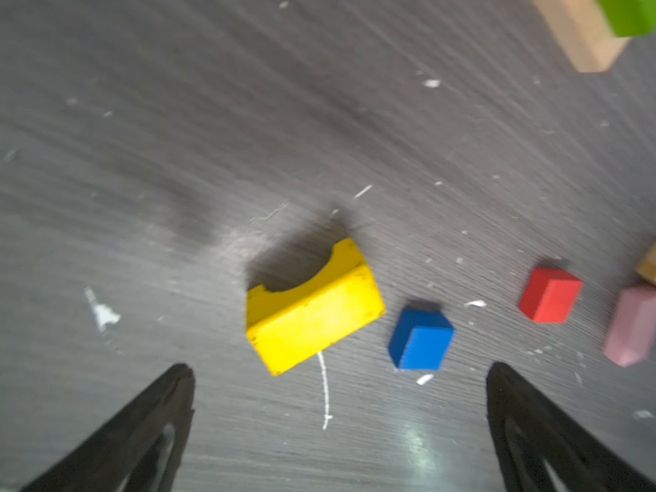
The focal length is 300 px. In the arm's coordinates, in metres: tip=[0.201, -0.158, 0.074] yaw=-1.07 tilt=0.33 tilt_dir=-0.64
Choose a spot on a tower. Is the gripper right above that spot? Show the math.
Tower: pixel (567, 15)
Spot straight below the gripper: (304, 310)
Gap right in the picture: about 0.128 m
Gap up in the picture: about 0.113 m
Picture right, in the arm's axes = (cos(yaw), sin(yaw)) = (cos(-1.07), sin(-1.07)) = (0.480, -0.877)
Picture up, in the arm's axes = (-sin(yaw), cos(yaw)) = (0.877, 0.480)
Move = gap right * picture right + gap up * picture up = 0.128 * (0.480, -0.877) + 0.113 * (0.877, 0.480) = (0.161, -0.058) m
Target = tip + move = (0.201, -0.158) + (0.161, -0.058) = (0.362, -0.216) m
Length of the move = sqrt(0.161^2 + (-0.058)^2) = 0.171 m
Lined up (within 0.02 m)? 0.171 >= 0.02, so no
